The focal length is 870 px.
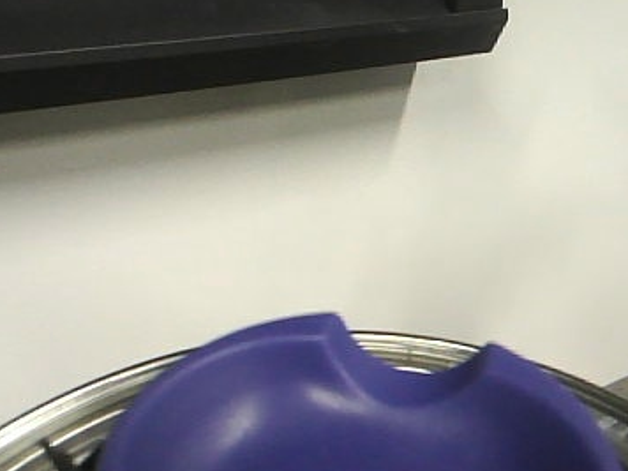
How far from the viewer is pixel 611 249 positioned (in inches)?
26.33

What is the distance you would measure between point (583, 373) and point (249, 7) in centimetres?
43.5

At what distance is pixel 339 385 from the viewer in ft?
0.33

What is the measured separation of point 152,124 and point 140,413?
36.2cm

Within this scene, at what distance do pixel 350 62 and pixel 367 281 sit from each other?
16.5 cm

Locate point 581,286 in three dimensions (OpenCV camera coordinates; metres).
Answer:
(0.206, 0.039, 0.660)

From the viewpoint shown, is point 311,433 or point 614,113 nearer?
point 311,433

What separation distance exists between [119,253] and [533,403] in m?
0.37

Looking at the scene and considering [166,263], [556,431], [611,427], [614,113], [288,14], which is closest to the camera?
[556,431]

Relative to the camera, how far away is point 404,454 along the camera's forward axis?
0.10 meters

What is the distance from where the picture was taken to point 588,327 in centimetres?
67.7

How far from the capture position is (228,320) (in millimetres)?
492

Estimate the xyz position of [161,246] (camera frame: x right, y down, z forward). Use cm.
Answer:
(-8.0, 0.6, 46.0)

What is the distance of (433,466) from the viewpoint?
94mm

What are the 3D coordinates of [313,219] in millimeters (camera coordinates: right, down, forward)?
(0, -9, 508)

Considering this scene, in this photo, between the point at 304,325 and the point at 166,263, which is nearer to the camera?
the point at 304,325

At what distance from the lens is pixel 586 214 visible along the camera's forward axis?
0.64 metres

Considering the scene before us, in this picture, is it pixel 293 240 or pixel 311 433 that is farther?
pixel 293 240

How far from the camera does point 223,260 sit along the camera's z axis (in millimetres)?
481

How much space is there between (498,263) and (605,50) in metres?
0.17

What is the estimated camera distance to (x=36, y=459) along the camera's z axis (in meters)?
0.17

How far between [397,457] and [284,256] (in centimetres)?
40.8

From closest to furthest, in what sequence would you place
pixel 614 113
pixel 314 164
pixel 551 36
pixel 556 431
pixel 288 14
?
pixel 556 431 < pixel 288 14 < pixel 314 164 < pixel 551 36 < pixel 614 113
